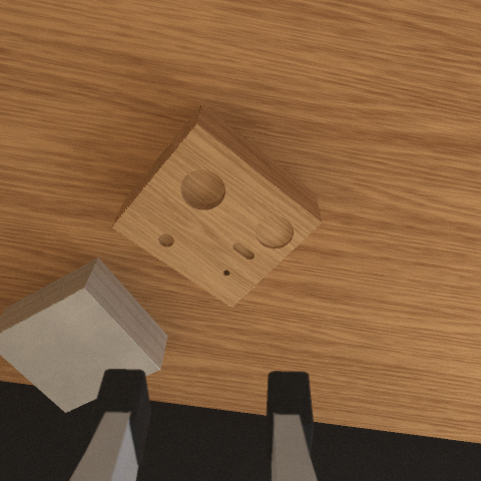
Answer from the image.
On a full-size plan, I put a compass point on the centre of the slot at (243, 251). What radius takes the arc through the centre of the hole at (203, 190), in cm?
7.3
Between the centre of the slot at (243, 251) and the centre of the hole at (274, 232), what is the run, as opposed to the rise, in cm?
3.6
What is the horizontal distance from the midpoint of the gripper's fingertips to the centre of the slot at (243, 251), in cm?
17.0
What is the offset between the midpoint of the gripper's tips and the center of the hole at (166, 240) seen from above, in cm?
17.4
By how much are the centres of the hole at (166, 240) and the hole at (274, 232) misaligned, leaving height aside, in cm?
10.2
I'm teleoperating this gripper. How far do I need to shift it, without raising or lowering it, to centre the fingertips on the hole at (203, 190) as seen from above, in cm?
11.1
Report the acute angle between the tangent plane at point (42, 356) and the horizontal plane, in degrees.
0
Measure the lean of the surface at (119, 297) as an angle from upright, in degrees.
0
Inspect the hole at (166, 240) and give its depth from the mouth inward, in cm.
0.6
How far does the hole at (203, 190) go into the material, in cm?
1.2
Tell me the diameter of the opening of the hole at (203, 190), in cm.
4.0
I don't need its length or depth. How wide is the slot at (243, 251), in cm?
0.9
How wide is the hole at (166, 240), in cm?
1.5
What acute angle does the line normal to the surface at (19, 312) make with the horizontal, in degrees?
0
